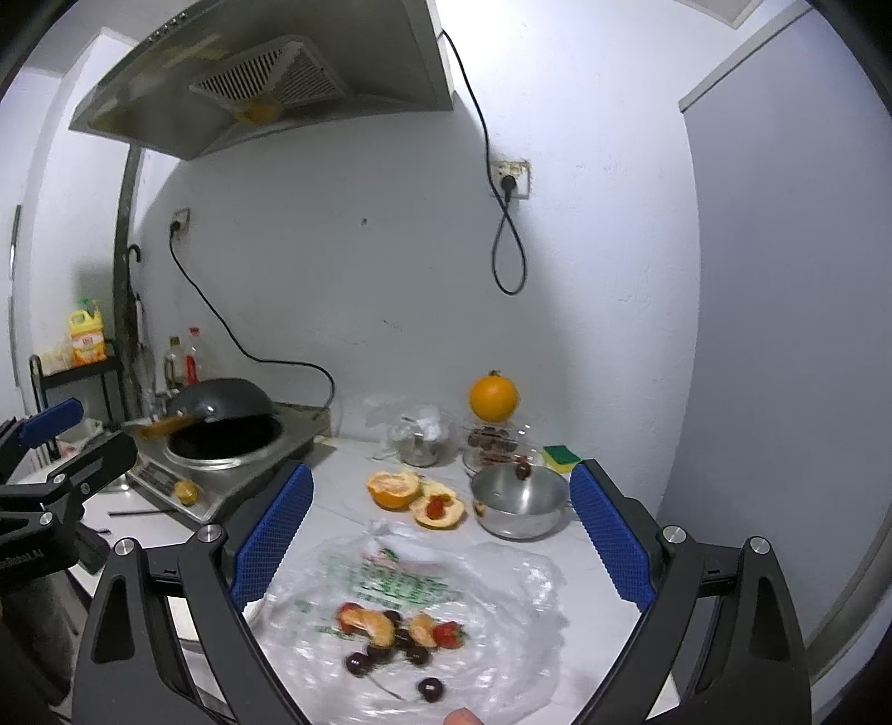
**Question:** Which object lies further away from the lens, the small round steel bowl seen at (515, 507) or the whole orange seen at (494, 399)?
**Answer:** The whole orange is the farther one.

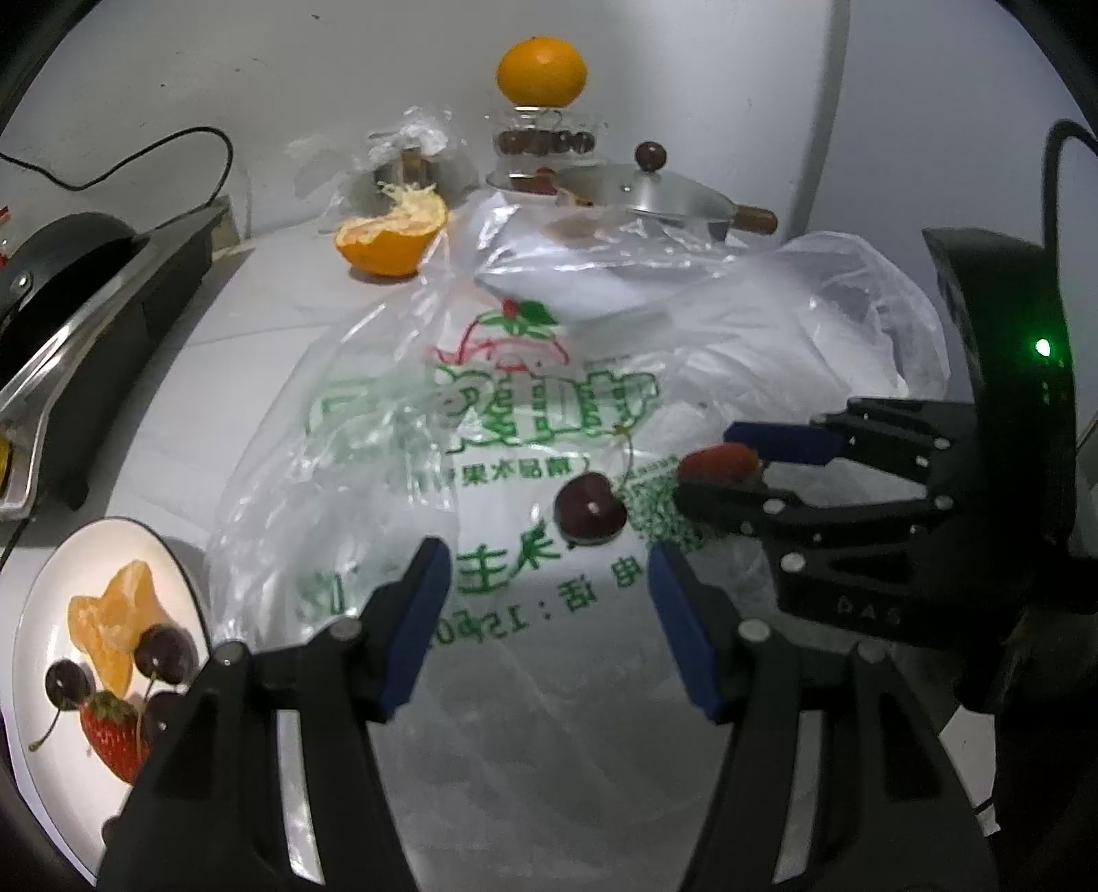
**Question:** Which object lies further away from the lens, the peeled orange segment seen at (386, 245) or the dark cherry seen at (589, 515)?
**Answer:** The peeled orange segment is the farther one.

